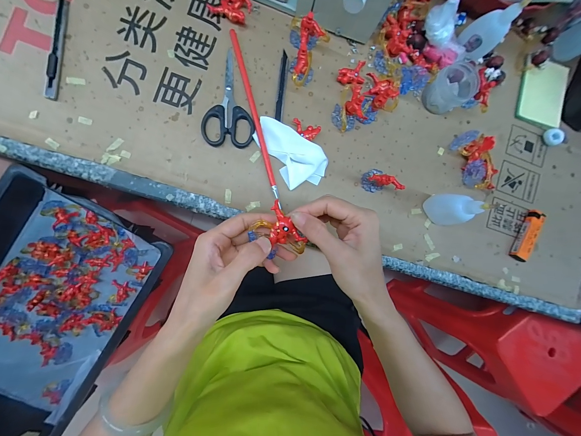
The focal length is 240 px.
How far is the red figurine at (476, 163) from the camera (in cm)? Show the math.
Edge pixels: (473, 130), (473, 188)
True size parallel to the image plane ≈ 8.4 cm
Size in pixels = 188 - 130 = 58 px
Distance from the camera = focal length · true size / size in pixels = 240 · 8.4 / 58 = 34.8 cm
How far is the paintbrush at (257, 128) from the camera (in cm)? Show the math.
Edge pixels: (231, 28), (278, 202)
True size parallel to the image plane ≈ 23.9 cm
Size in pixels = √((278 - 231)² + (202 - 28)²) = 180 px
Distance from the camera = focal length · true size / size in pixels = 240 · 23.9 / 180 = 31.9 cm
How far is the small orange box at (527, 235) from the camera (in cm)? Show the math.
Edge pixels: (538, 210), (516, 260)
True size parallel to the image plane ≈ 8.2 cm
Size in pixels = √((538 - 516)² + (260 - 210)²) = 55 px
Distance from the camera = focal length · true size / size in pixels = 240 · 8.2 / 55 = 35.8 cm
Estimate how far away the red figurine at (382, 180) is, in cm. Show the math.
Edge pixels: (363, 188), (403, 184)
True size parallel to the image plane ≈ 5.3 cm
Size in pixels = √((403 - 363)² + (188 - 184)²) = 40 px
Distance from the camera = focal length · true size / size in pixels = 240 · 5.3 / 40 = 31.8 cm
